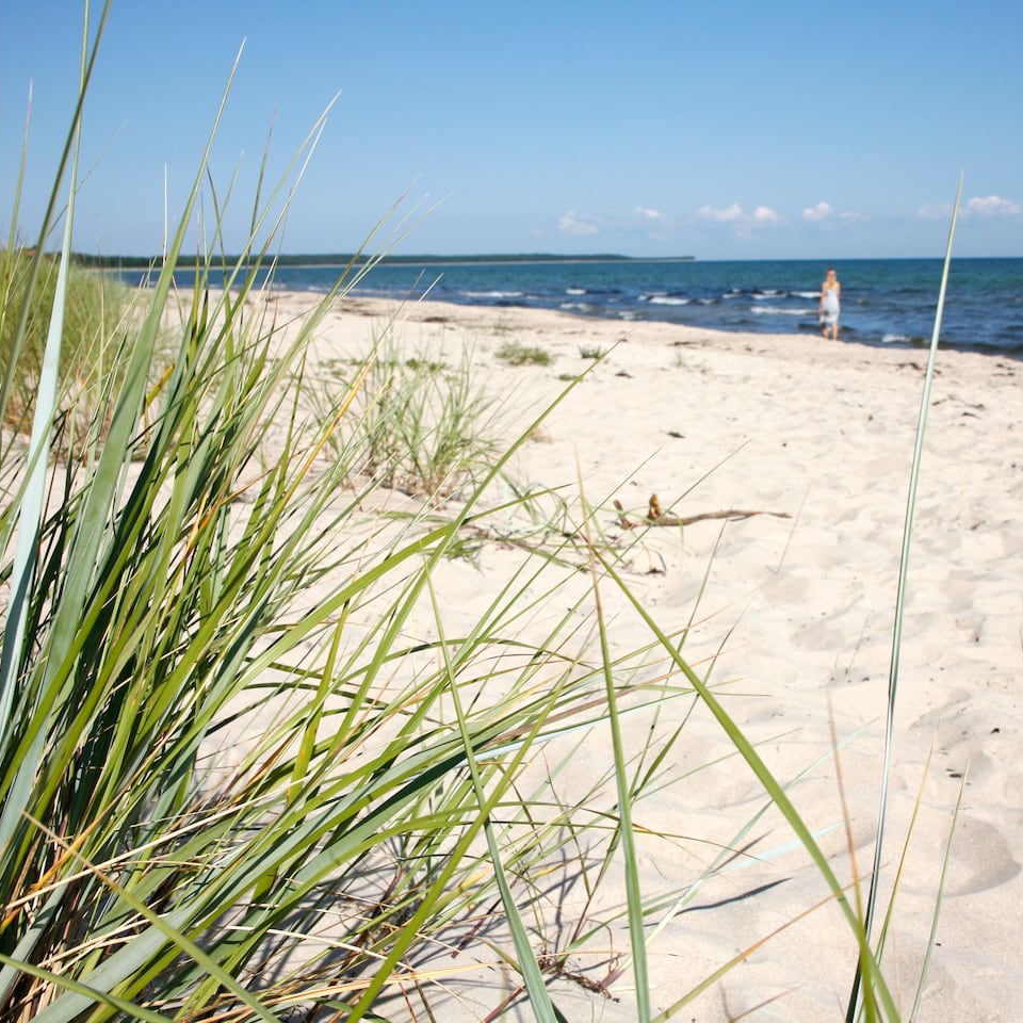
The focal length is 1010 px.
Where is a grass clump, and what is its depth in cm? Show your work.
Pixel: (415, 421)
Edges: (328, 374), (494, 464)
Span in the image = √((494 − 328)² + (464 − 374)²) = 189 px
Actual span ≈ 91.3 cm
Depth = focal length × actual span ÷ span in the image = 1010 × 91.3 ÷ 189 = 487.9 cm
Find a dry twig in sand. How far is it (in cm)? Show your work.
Pixel: (681, 520)
Edges: (617, 516), (791, 516)
Span in the image = 791 − 617 = 174 px
Actual span ≈ 77.6 cm
Depth = focal length × actual span ÷ span in the image = 1010 × 77.6 ÷ 174 = 450.4 cm
